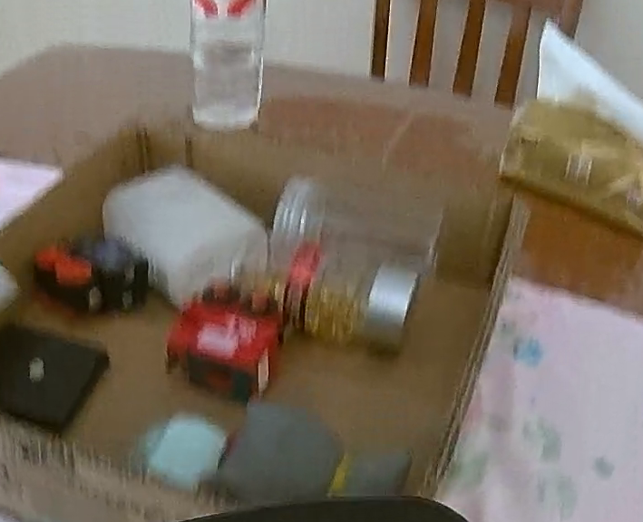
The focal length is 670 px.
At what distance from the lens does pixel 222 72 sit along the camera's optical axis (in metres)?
0.564

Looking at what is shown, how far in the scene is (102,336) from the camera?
34.4 centimetres

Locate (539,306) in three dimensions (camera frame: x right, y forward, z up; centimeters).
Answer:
(13.6, 40.7, -2.5)

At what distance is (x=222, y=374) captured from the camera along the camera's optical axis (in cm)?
30.3

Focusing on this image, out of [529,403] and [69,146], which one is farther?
[69,146]

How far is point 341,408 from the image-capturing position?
315 mm

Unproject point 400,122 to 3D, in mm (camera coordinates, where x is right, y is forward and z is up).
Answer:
(72, 616, 130)

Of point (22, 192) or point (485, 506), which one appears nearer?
point (485, 506)

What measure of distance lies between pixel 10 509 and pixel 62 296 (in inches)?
4.83

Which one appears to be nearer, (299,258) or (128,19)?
(299,258)

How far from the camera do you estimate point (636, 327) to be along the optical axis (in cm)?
39.6

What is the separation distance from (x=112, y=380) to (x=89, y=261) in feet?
0.227

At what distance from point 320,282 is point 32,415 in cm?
15.4

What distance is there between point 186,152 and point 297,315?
15.2 centimetres

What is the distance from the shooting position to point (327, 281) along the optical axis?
332mm

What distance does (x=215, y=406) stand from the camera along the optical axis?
31.1 cm

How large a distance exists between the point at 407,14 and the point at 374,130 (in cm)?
73.4

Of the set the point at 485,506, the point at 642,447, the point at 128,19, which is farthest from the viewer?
the point at 128,19

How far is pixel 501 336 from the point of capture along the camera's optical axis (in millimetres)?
383

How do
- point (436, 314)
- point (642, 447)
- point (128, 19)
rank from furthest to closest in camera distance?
point (128, 19) → point (436, 314) → point (642, 447)

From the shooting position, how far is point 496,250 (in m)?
0.389

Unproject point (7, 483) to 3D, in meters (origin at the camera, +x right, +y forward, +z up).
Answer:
(-0.129, 0.243, -0.087)

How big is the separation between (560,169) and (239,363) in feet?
1.083
